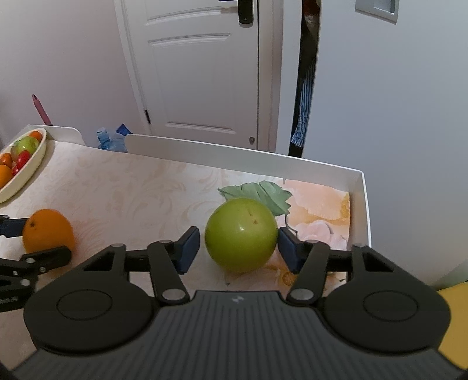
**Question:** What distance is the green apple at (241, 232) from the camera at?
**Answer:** 11.9cm

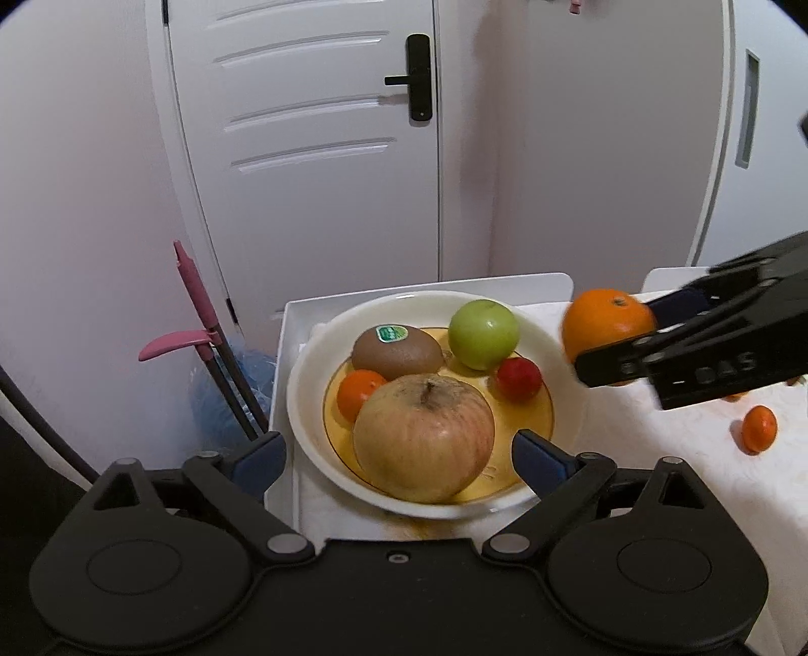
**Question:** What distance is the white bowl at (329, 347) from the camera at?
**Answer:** 27.8cm

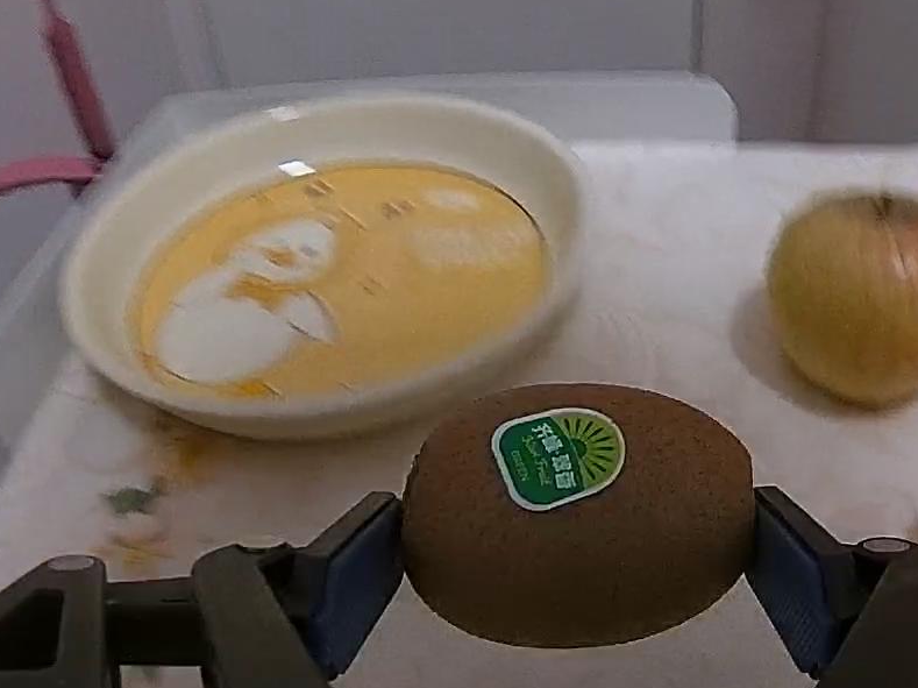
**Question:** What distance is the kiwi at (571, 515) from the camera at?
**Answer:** 12.1cm

